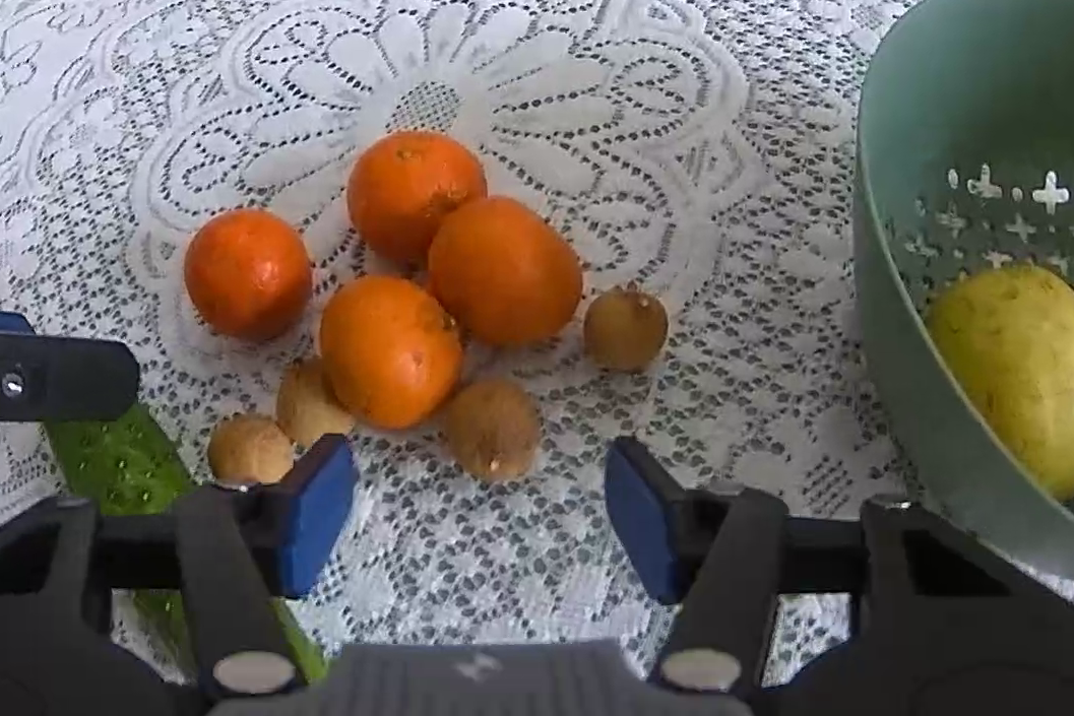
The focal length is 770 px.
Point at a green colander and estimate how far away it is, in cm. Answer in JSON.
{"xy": [1029, 117], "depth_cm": 22.4}
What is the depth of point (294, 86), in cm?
33.4
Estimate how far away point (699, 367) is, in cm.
23.4
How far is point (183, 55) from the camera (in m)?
0.36
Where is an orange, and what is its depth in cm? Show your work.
Location: (245, 259)
Edges: (247, 208), (247, 339)
Apparent size = 339 - 208 = 131 px
Physical size: about 4.4 cm
Depth = focal length * physical size / apparent size = 770 * 4.4 / 131 = 25.9 cm
